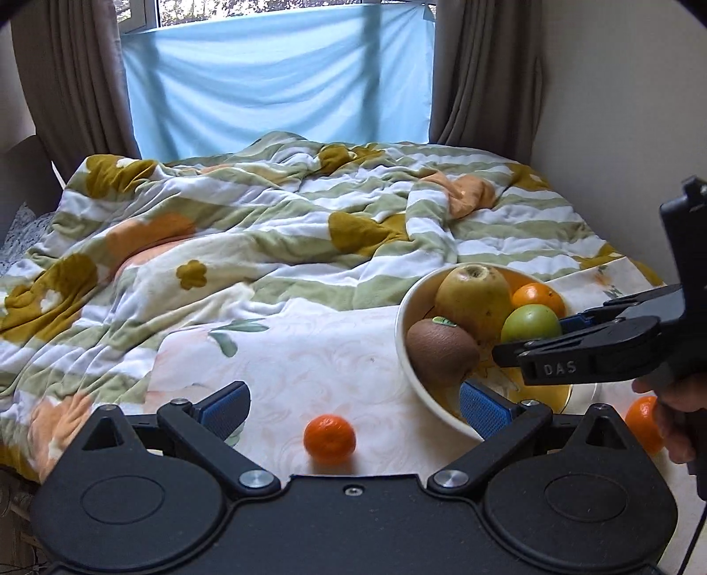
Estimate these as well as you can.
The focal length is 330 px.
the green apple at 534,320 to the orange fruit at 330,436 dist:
171 millimetres
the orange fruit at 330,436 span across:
36 millimetres
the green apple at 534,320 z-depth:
224 millimetres
